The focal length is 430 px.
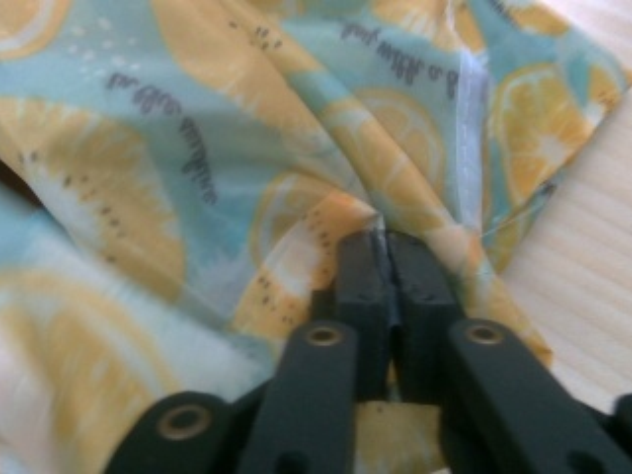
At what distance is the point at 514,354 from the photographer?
62 millimetres

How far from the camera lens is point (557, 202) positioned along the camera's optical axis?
0.15m

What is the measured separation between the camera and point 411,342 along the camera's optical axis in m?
0.07

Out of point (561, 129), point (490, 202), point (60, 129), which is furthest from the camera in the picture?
point (561, 129)

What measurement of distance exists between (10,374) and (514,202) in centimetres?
13.0

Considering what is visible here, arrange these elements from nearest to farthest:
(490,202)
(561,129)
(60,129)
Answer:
(60,129) → (490,202) → (561,129)

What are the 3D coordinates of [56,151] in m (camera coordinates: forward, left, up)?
(0.092, 0.054, 0.018)

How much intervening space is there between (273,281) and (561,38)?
13.5 cm

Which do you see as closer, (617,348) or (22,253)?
(22,253)

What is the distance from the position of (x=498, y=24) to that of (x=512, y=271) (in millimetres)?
83

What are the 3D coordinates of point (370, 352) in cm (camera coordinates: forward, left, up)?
(7.6, -1.0, -2.1)

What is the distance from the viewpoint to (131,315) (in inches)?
3.76

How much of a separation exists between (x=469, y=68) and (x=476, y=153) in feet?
0.08

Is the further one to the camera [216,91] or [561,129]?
[561,129]

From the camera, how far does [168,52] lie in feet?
0.31

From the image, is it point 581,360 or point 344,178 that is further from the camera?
point 581,360

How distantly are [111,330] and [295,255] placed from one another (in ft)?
0.14

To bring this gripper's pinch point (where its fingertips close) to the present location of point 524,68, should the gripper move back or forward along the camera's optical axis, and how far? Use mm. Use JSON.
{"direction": "forward", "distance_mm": 29}

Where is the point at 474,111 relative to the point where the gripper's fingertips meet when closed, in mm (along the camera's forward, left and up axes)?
(3, -29, 41)

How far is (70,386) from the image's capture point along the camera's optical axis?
91 mm

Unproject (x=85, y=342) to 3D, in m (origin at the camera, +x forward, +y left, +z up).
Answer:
(0.093, 0.049, -0.022)

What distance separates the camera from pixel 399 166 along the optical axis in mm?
96

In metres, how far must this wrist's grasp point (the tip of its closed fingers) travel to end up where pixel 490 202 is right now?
0.04

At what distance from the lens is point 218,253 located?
0.10 meters

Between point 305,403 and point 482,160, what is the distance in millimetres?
91

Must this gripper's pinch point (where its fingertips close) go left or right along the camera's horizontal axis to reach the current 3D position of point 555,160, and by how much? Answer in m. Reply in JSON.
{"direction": "right", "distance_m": 0.061}

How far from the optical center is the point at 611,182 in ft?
0.52
